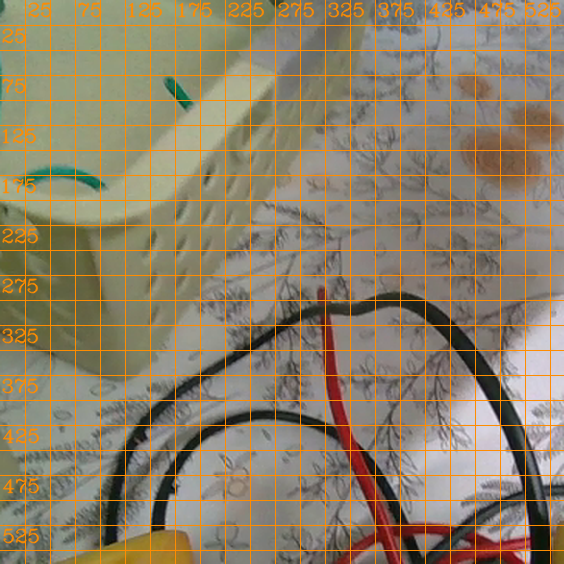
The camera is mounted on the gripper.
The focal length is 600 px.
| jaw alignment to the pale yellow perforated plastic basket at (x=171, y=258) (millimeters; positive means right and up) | -53, 20 |
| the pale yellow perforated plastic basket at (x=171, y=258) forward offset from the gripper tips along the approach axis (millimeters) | 86 |
